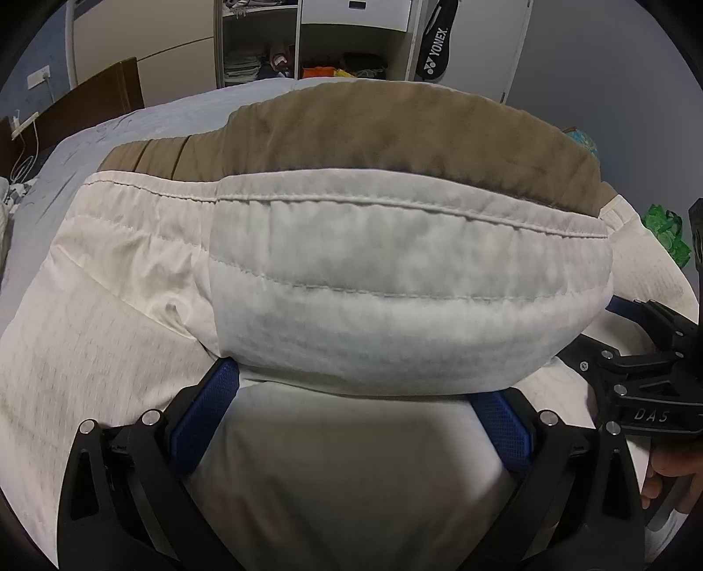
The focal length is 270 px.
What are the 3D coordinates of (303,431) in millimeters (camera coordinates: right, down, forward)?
(-19, 56, 94)

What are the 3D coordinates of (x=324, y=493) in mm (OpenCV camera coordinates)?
(-10, 76, 79)

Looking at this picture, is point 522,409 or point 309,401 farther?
point 309,401

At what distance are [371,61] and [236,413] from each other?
5.943 feet

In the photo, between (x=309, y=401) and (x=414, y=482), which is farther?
(x=309, y=401)

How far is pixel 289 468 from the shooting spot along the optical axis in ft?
0.277

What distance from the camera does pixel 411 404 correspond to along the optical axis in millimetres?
102

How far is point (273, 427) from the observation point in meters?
0.094

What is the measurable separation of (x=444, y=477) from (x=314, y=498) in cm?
5.0

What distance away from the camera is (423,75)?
127.2cm

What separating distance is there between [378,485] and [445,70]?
201.3 centimetres

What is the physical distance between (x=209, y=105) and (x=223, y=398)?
613mm

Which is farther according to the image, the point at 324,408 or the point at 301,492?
the point at 324,408

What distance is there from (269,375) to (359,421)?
4.1 cm

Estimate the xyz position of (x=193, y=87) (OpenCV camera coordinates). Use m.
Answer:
(-0.724, -0.928, 0.823)

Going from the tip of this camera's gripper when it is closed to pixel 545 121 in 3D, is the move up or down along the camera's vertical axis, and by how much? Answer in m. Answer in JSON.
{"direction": "up", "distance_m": 1.172}

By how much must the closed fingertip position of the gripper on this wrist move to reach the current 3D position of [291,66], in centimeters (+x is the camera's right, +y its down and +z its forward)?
(-30.7, -118.9, 89.4)

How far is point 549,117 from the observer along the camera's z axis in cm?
114.9

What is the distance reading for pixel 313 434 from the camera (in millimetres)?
94

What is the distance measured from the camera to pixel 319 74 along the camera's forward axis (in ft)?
3.593

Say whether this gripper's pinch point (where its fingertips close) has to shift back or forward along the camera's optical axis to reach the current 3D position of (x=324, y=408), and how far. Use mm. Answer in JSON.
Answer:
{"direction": "back", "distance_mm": 30}

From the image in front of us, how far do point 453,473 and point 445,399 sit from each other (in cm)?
3.3

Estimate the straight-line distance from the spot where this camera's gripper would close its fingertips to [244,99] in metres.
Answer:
0.584

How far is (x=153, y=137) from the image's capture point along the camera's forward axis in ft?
1.129

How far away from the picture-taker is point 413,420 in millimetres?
98
